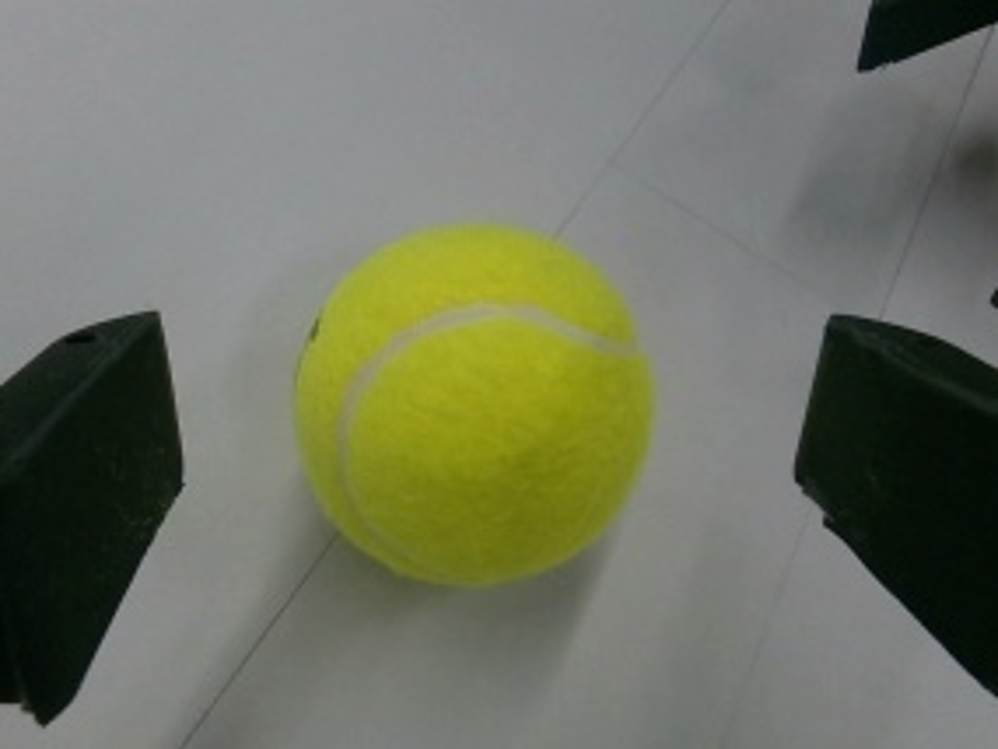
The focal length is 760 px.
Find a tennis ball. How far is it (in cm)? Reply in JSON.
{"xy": [470, 400], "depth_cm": 11.2}
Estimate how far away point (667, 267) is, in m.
0.22
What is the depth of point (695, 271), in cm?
21.9
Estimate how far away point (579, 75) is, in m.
0.25
